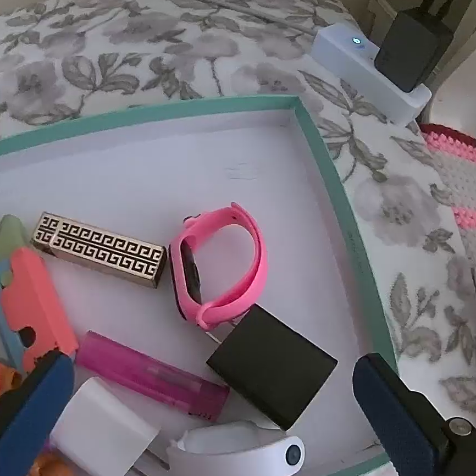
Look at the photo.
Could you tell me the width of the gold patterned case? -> 22 mm
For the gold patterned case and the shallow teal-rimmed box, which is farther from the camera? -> the shallow teal-rimmed box
